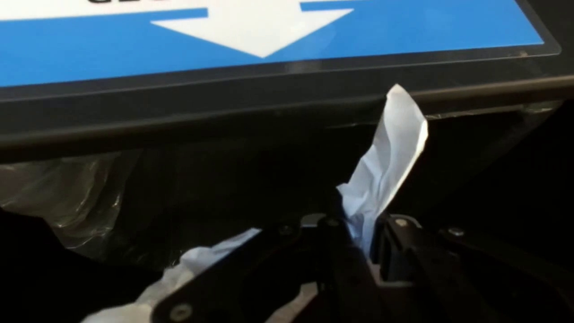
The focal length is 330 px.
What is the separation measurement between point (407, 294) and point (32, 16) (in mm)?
190

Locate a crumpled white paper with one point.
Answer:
(381, 166)

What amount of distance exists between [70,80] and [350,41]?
123mm

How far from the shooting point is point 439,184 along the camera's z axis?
0.365 meters

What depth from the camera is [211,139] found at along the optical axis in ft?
0.486

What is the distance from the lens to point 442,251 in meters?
0.102

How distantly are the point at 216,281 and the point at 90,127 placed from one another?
0.083 meters

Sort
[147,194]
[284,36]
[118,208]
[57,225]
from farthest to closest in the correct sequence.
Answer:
[147,194] > [118,208] > [57,225] > [284,36]

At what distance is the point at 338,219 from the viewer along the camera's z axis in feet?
0.424

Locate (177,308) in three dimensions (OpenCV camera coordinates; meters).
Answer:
(-0.028, 0.037, 0.083)

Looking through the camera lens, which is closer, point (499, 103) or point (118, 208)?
point (499, 103)

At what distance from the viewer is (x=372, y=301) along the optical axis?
0.257ft

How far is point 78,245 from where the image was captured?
0.937 feet

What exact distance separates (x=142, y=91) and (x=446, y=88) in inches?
5.25

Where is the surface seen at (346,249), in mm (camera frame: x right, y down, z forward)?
(18, 27, 103)

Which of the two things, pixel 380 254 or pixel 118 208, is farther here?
pixel 118 208

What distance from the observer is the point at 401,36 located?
0.160 m

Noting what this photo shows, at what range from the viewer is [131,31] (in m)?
0.149
